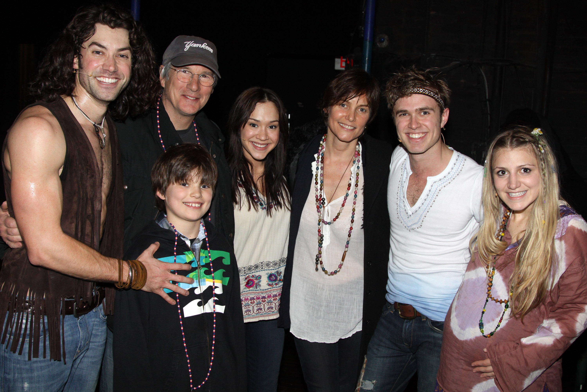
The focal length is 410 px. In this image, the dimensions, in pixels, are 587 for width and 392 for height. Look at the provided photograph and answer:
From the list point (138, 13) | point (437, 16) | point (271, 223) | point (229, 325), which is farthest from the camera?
point (437, 16)

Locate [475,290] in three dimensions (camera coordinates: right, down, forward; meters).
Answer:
(0.81, 0.42, 1.80)

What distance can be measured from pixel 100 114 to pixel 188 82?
1.87 ft

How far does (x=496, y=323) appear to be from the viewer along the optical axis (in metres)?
1.72

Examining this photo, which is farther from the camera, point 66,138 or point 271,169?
point 271,169

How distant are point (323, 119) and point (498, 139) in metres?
1.11

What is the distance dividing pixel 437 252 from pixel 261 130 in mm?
1178

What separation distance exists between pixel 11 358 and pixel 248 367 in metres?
1.24

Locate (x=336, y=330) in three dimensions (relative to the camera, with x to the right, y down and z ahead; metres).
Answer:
(0.24, 0.76, 2.30)

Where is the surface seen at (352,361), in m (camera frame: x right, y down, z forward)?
(0.35, 0.97, 2.37)

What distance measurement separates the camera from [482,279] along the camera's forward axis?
1793mm

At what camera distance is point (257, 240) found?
91.7 inches

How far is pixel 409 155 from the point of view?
231cm

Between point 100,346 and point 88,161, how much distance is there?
2.85 feet

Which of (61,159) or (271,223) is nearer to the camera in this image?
(61,159)

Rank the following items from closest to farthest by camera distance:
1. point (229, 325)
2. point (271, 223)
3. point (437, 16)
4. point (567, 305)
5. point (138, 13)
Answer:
point (567, 305), point (229, 325), point (271, 223), point (138, 13), point (437, 16)

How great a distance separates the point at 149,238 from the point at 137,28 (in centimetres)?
103

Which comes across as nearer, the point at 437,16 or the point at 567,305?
the point at 567,305

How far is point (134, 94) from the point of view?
85.0 inches

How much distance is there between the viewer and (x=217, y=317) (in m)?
1.93

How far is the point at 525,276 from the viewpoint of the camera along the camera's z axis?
64.6 inches

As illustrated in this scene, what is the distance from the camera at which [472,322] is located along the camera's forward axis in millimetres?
1777

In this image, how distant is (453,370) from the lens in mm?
1821
